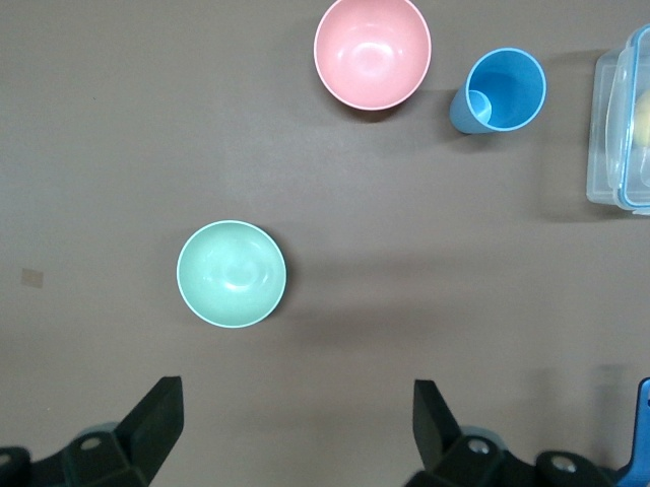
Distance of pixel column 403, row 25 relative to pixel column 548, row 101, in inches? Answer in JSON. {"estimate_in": 8.4}
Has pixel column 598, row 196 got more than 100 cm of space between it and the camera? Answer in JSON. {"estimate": false}
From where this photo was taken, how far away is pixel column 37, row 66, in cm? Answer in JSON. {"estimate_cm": 50.7}
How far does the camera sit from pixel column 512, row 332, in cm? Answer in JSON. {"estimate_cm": 54.3}
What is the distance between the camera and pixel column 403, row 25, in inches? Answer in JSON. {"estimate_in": 18.3}
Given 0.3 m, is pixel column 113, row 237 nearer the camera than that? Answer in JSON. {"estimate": false}
